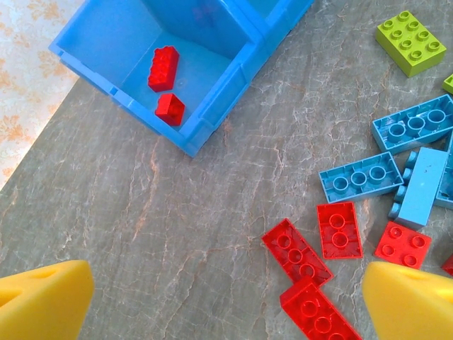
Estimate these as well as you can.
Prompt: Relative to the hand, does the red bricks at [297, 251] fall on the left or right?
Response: Right!

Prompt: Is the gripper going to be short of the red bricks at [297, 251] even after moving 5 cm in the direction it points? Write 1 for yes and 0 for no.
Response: 1

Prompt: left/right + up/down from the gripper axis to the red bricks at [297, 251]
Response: 6.5 cm right; 10.4 cm down

